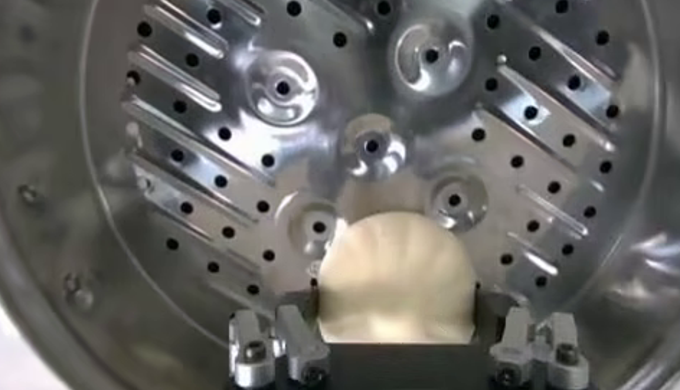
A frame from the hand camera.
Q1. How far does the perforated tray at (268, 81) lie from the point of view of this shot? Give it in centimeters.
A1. 22.7 cm.

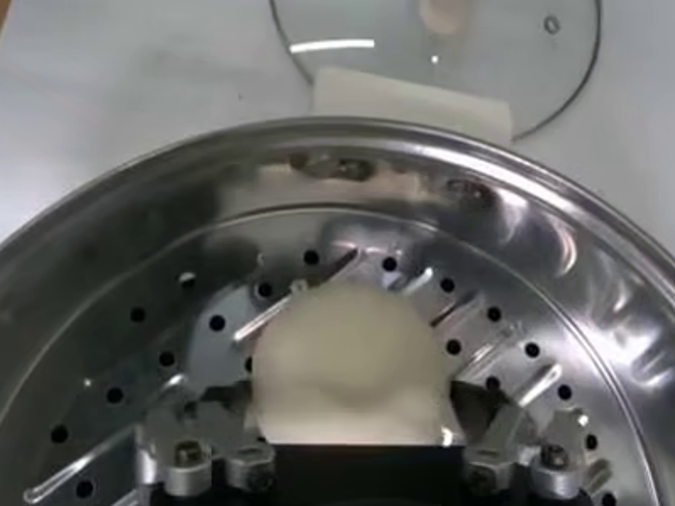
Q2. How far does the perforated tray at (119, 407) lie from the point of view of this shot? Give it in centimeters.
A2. 22.2 cm.

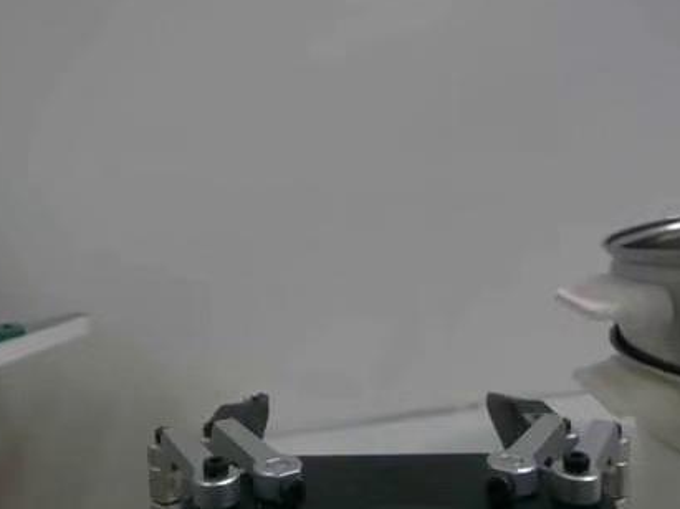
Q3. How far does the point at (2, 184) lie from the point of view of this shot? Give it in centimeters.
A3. 74.6 cm.

